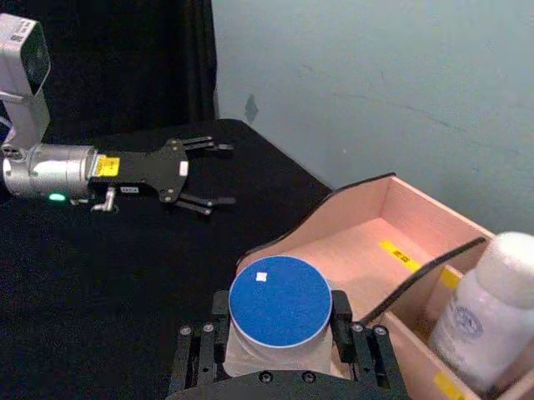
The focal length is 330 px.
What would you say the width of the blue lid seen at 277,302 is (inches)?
About 1.8 inches, judging by the image.
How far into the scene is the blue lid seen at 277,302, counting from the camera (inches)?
Its depth is about 5.8 inches.
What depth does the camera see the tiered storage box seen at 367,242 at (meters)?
Approximately 0.342 meters.
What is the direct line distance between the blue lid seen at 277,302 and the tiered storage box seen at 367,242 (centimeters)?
Roughly 22.0 centimeters.
